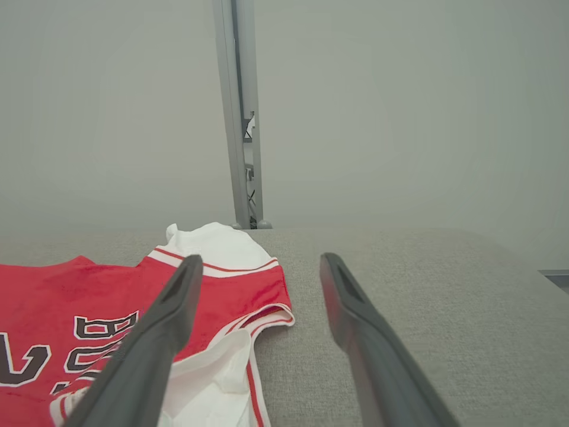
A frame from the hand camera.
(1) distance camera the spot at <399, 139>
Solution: about 672 millimeters
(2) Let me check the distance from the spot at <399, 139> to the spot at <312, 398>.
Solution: about 604 millimeters
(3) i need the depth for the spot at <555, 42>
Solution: about 604 millimeters
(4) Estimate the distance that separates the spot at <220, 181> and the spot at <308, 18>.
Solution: about 367 millimeters
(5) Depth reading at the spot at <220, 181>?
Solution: about 695 millimeters
